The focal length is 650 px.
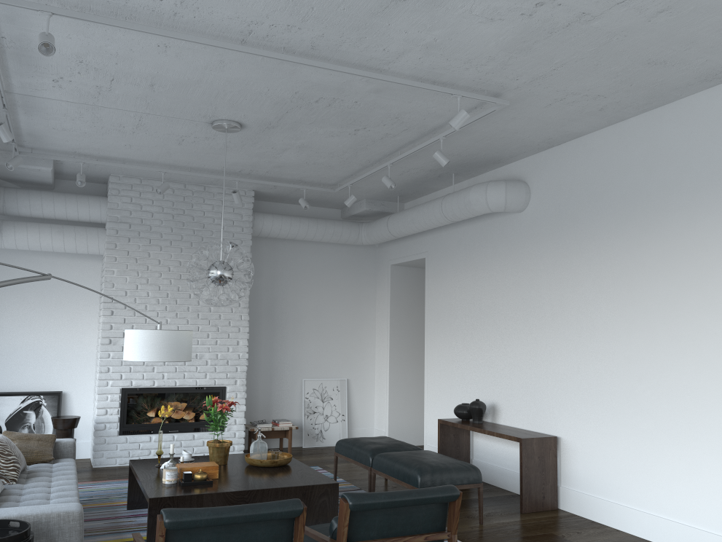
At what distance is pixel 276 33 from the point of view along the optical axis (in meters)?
3.82

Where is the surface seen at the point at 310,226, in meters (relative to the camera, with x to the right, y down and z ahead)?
(-0.66, -0.58, 8.31)

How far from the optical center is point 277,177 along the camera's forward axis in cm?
729

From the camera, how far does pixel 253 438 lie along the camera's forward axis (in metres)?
7.87

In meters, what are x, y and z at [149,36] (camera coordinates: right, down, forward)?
(-1.27, -1.42, 3.89)

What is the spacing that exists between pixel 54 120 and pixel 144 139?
779mm

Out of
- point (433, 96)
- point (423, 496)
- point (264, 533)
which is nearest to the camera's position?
point (264, 533)

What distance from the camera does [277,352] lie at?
8.49 m

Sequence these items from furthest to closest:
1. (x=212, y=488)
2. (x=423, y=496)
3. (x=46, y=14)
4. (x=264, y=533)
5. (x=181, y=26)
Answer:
(x=212, y=488) → (x=181, y=26) → (x=46, y=14) → (x=423, y=496) → (x=264, y=533)

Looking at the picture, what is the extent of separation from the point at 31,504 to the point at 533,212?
4718mm

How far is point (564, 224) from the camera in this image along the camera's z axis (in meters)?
5.77

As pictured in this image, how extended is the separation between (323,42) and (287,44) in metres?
0.23

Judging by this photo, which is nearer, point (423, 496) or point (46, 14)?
point (423, 496)

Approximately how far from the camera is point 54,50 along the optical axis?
134 inches

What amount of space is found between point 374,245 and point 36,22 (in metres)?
5.97

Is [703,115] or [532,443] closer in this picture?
[703,115]

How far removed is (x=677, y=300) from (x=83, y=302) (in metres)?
6.25

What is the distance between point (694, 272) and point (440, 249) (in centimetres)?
343

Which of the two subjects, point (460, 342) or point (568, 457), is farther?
point (460, 342)

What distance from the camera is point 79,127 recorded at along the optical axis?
5.63 meters

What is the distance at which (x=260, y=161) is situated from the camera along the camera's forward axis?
6.63 metres

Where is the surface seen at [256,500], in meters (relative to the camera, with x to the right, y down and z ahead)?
(-0.71, 1.56, 4.38)

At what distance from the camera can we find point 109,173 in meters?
7.25
